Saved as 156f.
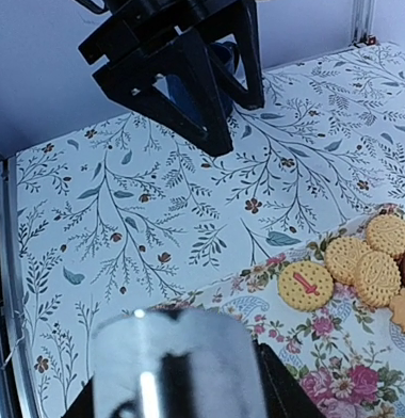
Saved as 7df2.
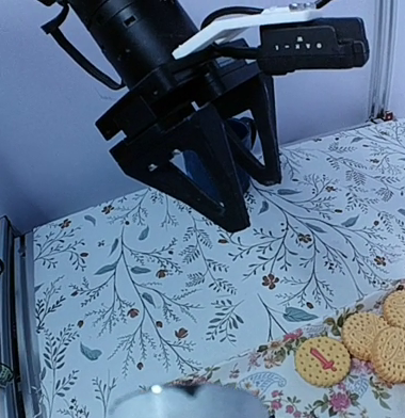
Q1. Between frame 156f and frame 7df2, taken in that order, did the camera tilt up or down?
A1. up

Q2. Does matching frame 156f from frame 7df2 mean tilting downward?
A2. yes

